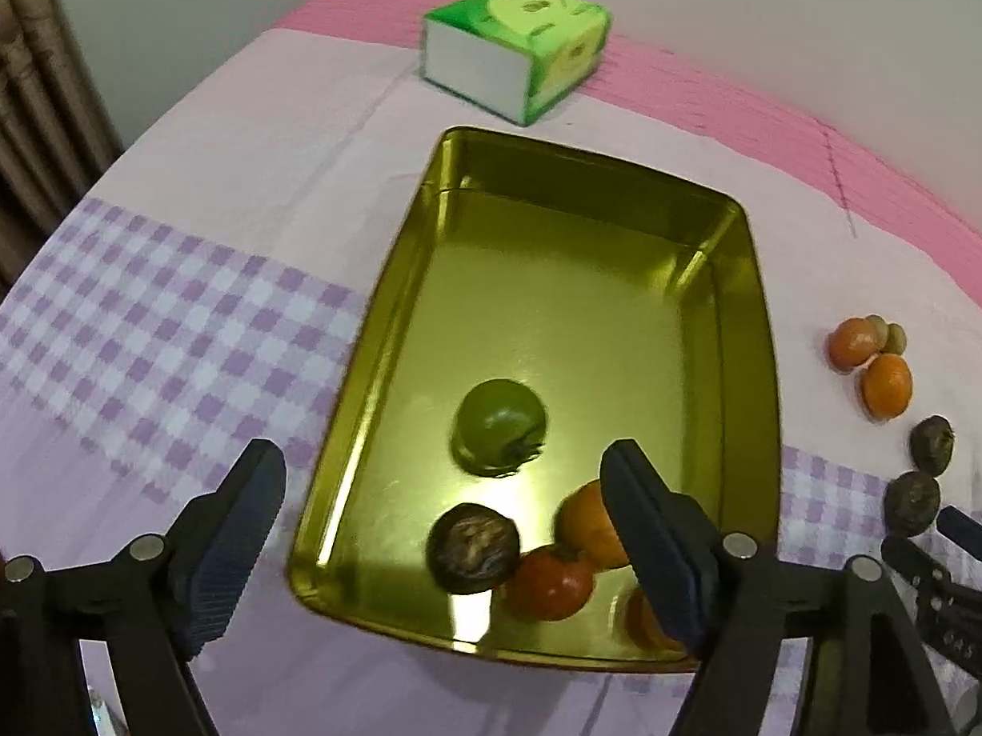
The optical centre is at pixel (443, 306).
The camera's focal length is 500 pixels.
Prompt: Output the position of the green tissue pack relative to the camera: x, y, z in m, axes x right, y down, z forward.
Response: [0.044, -0.178, 0.292]

